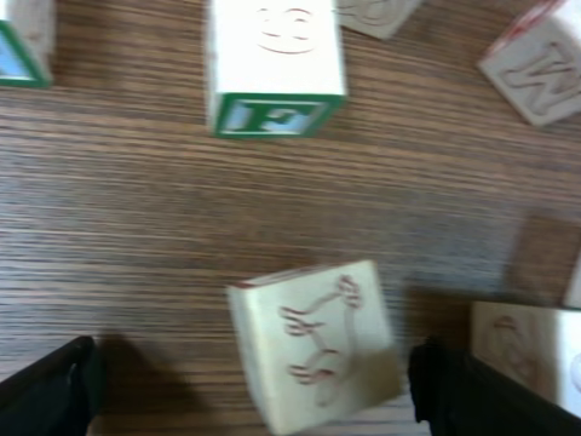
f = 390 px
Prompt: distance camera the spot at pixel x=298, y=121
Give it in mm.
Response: Around 106 mm.

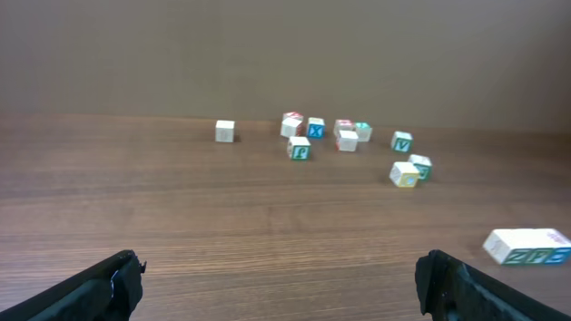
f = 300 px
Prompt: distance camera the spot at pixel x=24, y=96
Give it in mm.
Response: Around 529 mm.

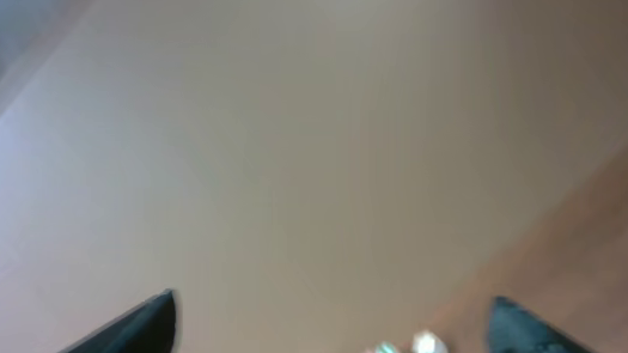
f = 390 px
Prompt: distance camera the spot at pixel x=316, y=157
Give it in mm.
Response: Around 615 mm.

